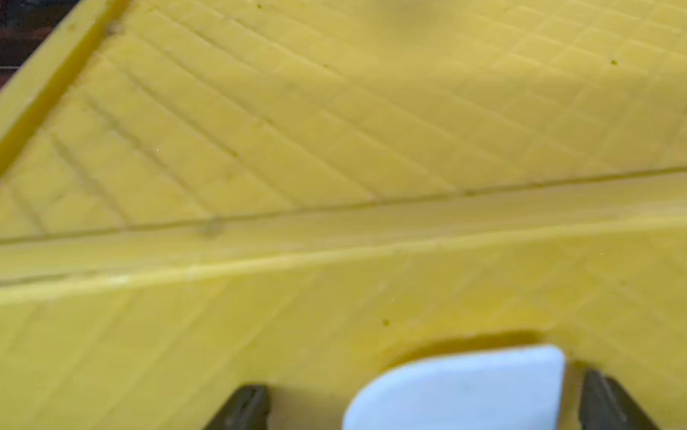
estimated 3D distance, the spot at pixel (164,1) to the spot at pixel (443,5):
7.8 centimetres.
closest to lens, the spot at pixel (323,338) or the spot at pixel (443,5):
The spot at pixel (323,338).
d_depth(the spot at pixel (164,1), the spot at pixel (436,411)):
5.0 centimetres.
